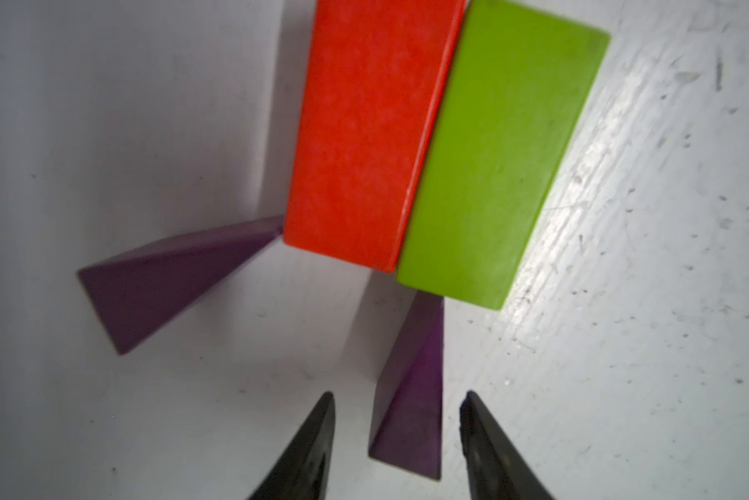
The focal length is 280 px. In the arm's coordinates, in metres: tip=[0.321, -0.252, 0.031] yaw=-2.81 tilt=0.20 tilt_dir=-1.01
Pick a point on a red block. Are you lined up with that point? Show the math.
Red block: at (384, 44)
Where the gripper would land: (398, 403)
Gap right in the image ≈ -0.001 m
Gap up in the image ≈ 0.095 m
Image right, in the arm's axes = (cos(yaw), sin(yaw)) = (cos(-2.81), sin(-2.81)) = (-0.946, -0.326)
Image up, in the arm's axes = (-sin(yaw), cos(yaw)) = (0.326, -0.946)
Move = gap right * image right + gap up * image up = -0.001 * (-0.946, -0.326) + 0.095 * (0.326, -0.946) = (0.032, -0.090) m
New position = tip + move = (0.321, -0.252) + (0.032, -0.090) = (0.353, -0.342) m
Length of the move = sqrt(0.032^2 + (-0.090)^2) = 0.096 m
Lined up (within 0.02 m)? 0.096 >= 0.02, so no
